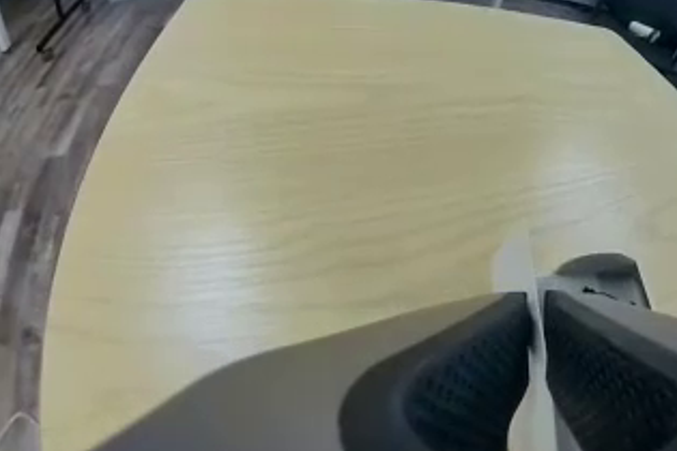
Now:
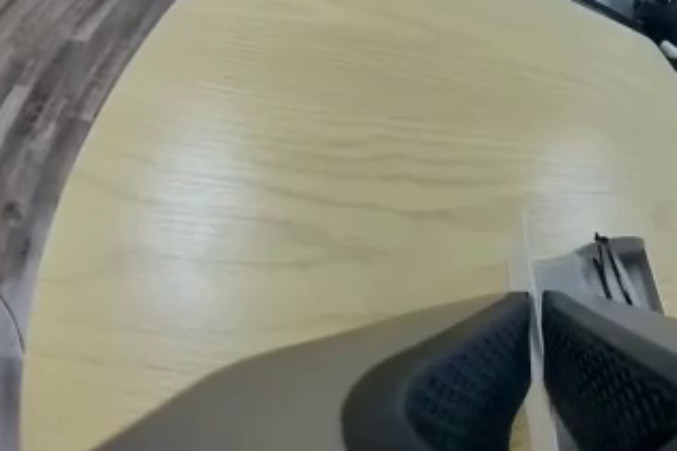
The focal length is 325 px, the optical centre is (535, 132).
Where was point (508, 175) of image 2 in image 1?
[472, 232]
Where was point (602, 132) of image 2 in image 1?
[573, 150]
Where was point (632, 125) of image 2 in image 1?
[605, 132]
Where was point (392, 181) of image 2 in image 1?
[347, 273]
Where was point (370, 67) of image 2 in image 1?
[308, 150]
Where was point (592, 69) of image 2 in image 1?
[551, 82]
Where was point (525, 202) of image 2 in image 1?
[496, 258]
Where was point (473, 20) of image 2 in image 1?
[414, 65]
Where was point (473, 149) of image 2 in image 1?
[430, 213]
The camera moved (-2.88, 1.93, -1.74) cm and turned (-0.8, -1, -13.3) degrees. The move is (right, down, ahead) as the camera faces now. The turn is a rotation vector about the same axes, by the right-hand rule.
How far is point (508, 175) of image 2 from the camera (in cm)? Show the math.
In image 1: (472, 232)
Lens distortion: small
Without the rotation = (472, 232) rotated by (0.8, 1, 13.3) degrees = (457, 210)
Disparity in x = 457 - 508 = -51 px
Pixels from centre = 457 - 535 = -78 px
Depth = (focal length * move right - pixels from centre * move ahead) / disparity = (325 * (-2.88) - (-78) * (-1.74)) / (-51) = (-936 - 135.72) / (-51) = -1071.72 / (-51) = 21.0 cm
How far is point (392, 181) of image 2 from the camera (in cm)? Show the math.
In image 1: (347, 273)
Lens distortion: too large to triangulate
Depth: about 16.0 cm
